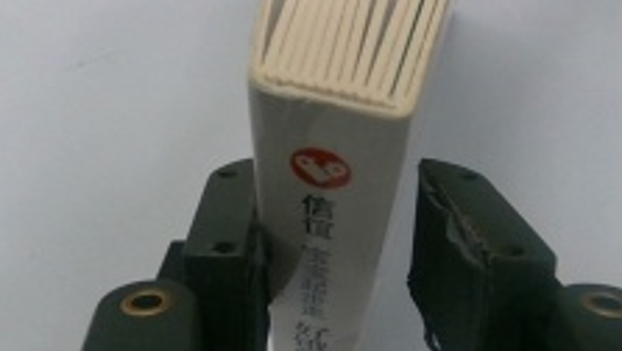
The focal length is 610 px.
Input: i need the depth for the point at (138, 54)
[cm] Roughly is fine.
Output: Looks like 24 centimeters.
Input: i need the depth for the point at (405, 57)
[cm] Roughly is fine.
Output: Looks like 7 centimeters.
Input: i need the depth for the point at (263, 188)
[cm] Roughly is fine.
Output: Looks like 8 centimeters.
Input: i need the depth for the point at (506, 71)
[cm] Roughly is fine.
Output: Looks like 24 centimeters.
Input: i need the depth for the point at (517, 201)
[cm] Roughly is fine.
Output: Looks like 20 centimeters.
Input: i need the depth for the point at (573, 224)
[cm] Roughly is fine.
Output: Looks like 20 centimeters.
